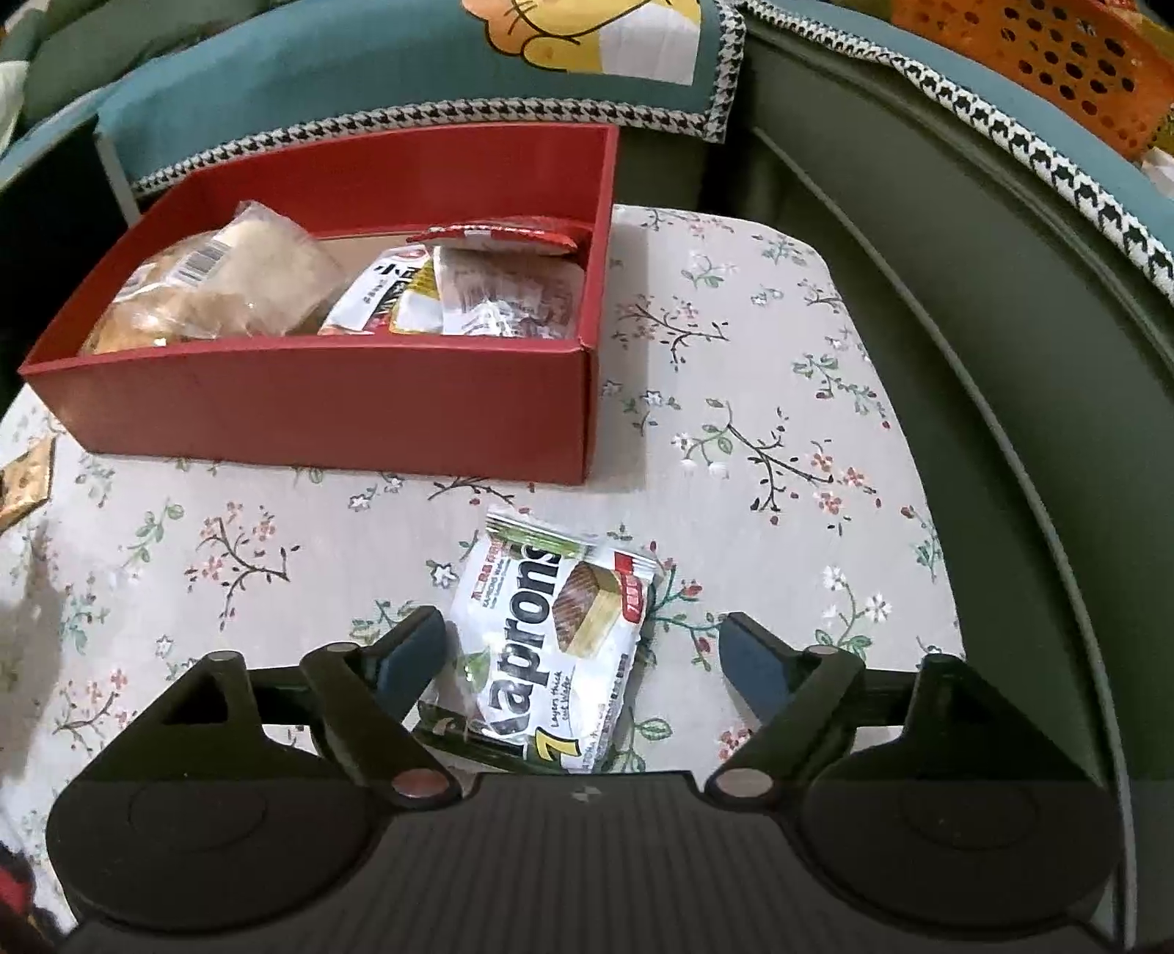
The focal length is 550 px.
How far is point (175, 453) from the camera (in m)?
0.20
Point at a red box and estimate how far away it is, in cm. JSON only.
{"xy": [329, 412], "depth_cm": 17.0}
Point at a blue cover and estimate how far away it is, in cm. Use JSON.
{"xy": [367, 80], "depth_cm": 38.0}
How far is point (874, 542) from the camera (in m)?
0.19
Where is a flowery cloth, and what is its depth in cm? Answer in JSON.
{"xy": [771, 351], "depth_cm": 24.0}
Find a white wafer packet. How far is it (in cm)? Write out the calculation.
Location: (550, 646)
Endpoints: (450, 613), (630, 670)
Apparent span = √((630 - 450)² + (670 - 613)²) = 189 px
True span ≈ 5.6 cm
Distance from the camera = focal length × true span / apparent span = 550 × 5.6 / 189 = 16.3 cm
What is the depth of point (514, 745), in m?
0.14
